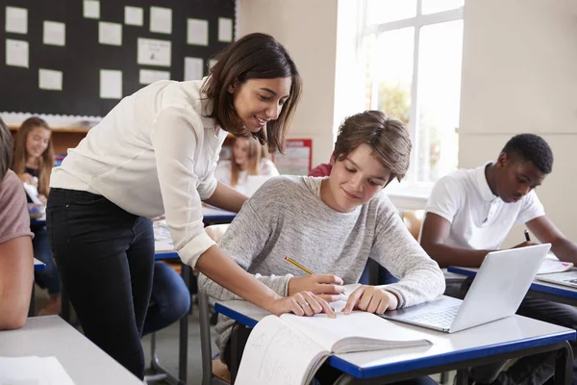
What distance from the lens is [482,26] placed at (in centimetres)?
386

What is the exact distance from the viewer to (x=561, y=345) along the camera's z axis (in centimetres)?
141

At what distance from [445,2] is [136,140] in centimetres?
345

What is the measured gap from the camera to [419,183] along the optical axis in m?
4.71

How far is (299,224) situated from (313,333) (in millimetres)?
577

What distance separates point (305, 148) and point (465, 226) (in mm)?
2552

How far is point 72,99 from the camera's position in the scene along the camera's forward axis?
5.13 m

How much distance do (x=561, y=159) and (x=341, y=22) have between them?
225 cm

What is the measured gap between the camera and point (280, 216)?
5.74ft

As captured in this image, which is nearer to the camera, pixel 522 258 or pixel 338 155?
pixel 522 258

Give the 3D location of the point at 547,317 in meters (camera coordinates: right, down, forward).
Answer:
(0.99, 0.48, 2.46)

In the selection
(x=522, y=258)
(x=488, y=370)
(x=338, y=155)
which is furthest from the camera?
(x=488, y=370)

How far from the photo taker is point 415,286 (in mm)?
1558

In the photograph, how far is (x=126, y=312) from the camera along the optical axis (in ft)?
5.24

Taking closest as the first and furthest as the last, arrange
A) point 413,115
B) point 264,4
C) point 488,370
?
point 488,370 < point 413,115 < point 264,4

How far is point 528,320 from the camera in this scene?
4.82 feet

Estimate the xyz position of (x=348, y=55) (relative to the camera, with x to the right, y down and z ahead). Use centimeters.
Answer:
(48, -109, 513)

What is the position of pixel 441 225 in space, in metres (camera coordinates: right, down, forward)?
(0.63, 0.14, 2.63)

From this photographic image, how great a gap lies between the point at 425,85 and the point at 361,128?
3078 millimetres

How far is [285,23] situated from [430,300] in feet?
13.7

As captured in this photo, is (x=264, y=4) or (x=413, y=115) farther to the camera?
(x=264, y=4)

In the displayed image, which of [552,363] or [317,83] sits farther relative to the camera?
[317,83]

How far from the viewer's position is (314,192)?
182 cm
